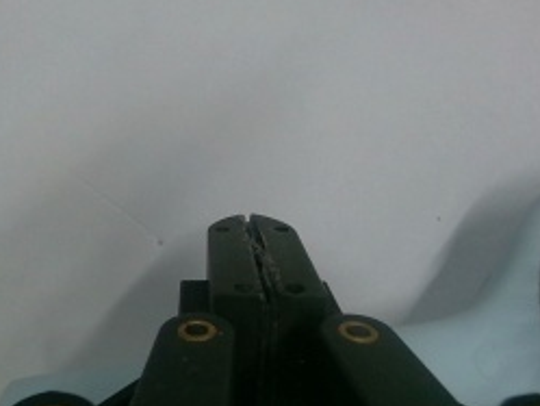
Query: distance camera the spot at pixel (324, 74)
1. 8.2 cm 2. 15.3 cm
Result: 2.
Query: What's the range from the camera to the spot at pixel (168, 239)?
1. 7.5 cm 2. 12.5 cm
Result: 2.
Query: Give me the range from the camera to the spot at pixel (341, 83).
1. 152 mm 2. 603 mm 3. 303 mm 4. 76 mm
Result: 1.
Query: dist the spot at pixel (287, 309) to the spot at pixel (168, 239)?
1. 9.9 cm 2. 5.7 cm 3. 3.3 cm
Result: 2.
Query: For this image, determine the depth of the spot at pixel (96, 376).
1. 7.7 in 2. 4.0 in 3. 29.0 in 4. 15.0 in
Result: 2.
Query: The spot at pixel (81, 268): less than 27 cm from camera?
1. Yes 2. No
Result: 1.
